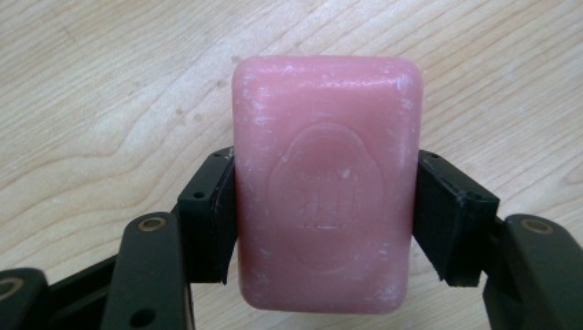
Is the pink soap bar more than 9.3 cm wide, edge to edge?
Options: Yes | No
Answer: No
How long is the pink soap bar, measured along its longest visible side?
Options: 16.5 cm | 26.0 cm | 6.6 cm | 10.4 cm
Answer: 6.6 cm
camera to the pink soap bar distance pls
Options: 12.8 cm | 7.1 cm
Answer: 7.1 cm
